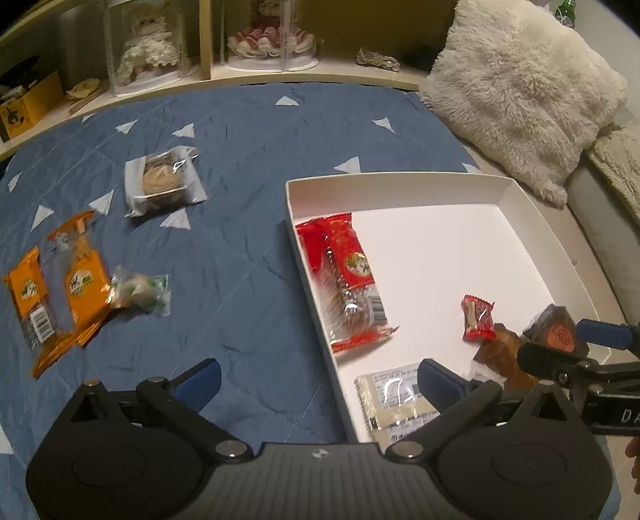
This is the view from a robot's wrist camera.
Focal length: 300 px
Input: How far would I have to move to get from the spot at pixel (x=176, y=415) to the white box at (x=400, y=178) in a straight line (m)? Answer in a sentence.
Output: Taking depth into account, the spot at pixel (x=176, y=415) and the white box at (x=400, y=178) are 0.305m apart.
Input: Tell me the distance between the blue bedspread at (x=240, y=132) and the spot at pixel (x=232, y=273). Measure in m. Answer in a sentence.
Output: The distance of the blue bedspread at (x=240, y=132) from the spot at pixel (x=232, y=273) is about 0.216m.
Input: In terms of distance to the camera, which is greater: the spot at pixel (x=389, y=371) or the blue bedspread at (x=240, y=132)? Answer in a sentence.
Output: Of the spot at pixel (x=389, y=371) and the blue bedspread at (x=240, y=132), the more distant from the viewpoint is the blue bedspread at (x=240, y=132).
